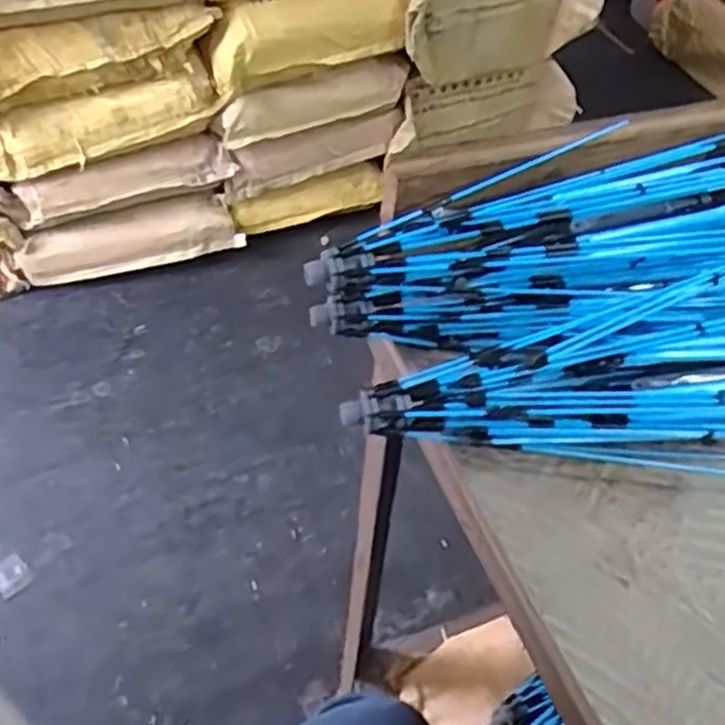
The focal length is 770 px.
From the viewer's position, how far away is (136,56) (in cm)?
129.8

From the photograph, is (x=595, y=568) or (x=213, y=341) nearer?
(x=595, y=568)

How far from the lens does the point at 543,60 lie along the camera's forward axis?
155.9 centimetres

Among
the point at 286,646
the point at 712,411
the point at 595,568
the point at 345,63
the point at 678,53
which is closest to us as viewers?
the point at 595,568

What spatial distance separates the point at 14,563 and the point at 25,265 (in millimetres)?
558

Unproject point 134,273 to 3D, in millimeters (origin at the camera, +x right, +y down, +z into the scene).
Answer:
(-445, -176, 1516)

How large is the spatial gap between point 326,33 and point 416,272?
1.05 meters

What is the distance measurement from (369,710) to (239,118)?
1.09m

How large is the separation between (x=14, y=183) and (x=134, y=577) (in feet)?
2.27

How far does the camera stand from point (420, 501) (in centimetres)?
131.5

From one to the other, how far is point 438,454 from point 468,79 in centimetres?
125.1

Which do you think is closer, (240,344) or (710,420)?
(710,420)

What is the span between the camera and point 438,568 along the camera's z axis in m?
1.21

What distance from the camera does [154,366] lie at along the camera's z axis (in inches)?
56.08

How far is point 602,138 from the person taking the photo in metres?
0.49

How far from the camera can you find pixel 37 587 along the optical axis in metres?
1.15

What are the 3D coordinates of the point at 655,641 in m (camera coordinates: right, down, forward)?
(0.140, 0.132, 0.382)

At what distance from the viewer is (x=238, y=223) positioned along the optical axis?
61.55 inches

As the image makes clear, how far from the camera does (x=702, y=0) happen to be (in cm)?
194.4

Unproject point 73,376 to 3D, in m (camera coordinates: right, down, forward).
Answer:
(-0.498, 0.020, 1.357)

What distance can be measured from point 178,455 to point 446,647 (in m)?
0.55

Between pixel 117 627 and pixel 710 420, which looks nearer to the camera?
pixel 710 420

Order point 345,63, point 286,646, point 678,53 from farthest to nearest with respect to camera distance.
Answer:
point 678,53 → point 345,63 → point 286,646
